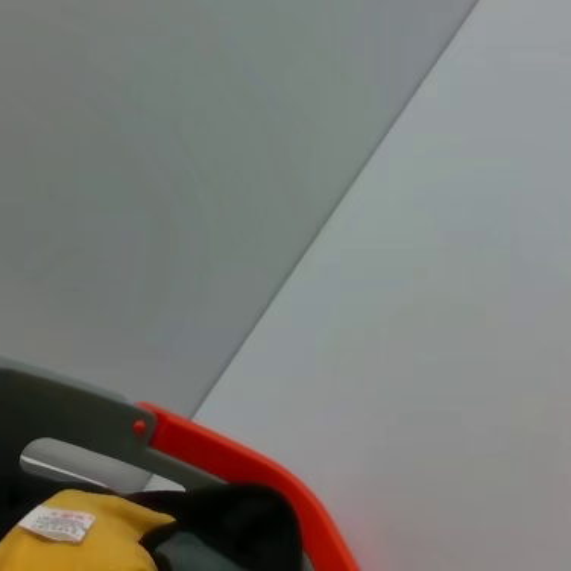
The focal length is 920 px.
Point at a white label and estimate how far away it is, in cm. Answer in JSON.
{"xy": [73, 533], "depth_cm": 46.0}
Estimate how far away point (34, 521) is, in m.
0.465
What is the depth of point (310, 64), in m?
0.718
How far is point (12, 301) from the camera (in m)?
0.738
